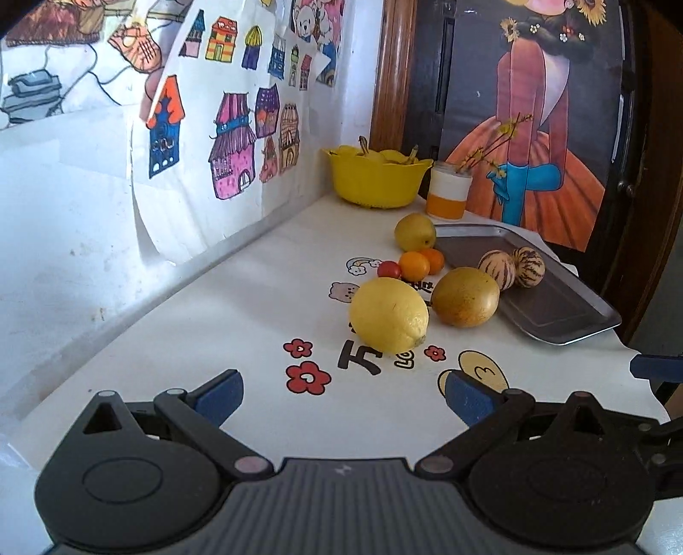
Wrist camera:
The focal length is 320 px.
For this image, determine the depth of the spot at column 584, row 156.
Looks like 70.0 centimeters.

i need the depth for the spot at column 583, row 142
Roughly 67.9 centimeters.

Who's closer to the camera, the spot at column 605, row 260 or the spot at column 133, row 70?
The spot at column 133, row 70 is closest.

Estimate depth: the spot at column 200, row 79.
I'd estimate 19.9 centimeters.

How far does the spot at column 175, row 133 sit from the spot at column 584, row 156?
Estimated: 106.1 centimeters.

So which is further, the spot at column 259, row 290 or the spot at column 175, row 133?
I think the spot at column 259, row 290.

